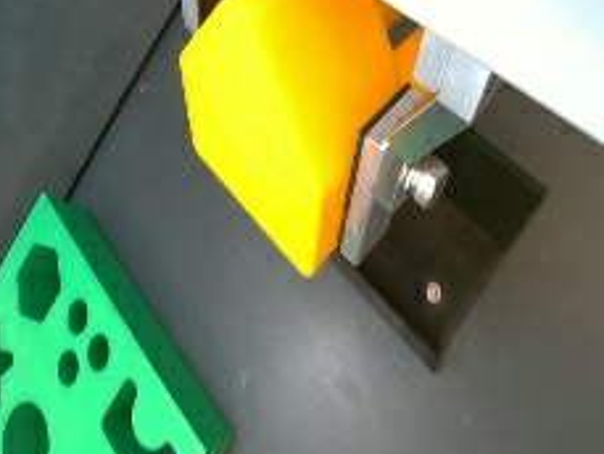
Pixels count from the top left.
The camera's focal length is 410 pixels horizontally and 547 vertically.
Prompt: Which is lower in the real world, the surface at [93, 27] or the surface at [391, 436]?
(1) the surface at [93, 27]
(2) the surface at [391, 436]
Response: 2

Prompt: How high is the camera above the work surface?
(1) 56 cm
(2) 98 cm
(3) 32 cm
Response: 3

